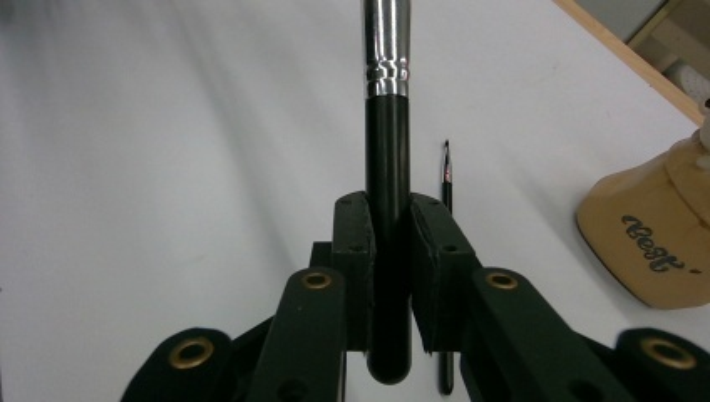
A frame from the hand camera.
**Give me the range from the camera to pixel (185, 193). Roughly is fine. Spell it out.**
eighteen centimetres

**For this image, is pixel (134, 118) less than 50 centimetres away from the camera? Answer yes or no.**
yes

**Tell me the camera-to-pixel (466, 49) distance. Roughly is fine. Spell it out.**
thirty-one centimetres

